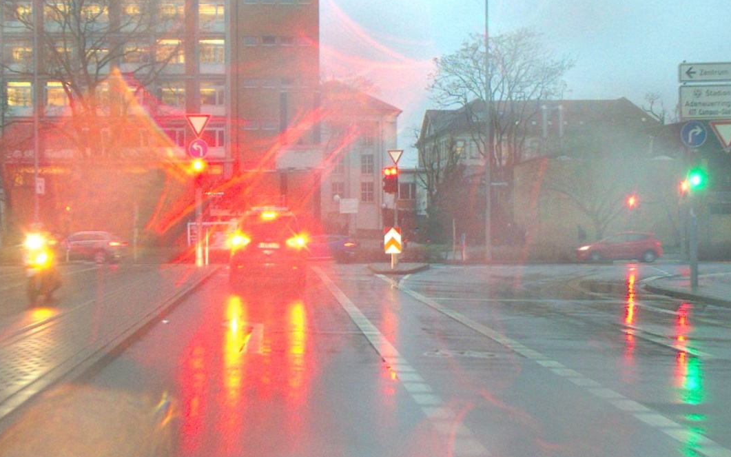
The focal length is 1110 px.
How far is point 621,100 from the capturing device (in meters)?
28.0

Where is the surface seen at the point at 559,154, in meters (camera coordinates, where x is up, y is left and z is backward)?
(1.77, -4.87, -28.39)

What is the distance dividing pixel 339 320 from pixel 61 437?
1063 inches

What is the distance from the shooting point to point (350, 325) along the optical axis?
1368 inches

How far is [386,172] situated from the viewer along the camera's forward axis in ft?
114

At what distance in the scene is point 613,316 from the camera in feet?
92.2

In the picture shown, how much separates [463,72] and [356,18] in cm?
399

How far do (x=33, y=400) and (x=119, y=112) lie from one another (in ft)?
86.7

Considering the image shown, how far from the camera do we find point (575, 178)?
2831cm

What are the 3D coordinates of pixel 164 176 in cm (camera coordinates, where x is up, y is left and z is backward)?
(157, 628, -3446)

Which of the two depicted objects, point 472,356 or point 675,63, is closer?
point 675,63

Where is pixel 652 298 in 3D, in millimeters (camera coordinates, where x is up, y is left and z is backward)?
(-1626, -7027, -27912)

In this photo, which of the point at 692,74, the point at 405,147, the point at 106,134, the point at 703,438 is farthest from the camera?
the point at 405,147

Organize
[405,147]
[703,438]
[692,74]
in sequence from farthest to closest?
1. [405,147]
2. [692,74]
3. [703,438]

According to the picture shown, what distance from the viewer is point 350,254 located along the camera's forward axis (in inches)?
1375

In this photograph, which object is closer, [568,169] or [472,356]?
[568,169]

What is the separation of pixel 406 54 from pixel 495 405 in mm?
11512

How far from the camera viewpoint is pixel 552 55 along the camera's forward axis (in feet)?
92.0

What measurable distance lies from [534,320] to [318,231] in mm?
7140

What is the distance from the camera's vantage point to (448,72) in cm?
3777

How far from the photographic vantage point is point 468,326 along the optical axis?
114ft

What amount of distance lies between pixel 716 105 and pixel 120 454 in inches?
901

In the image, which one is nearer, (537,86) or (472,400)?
(537,86)
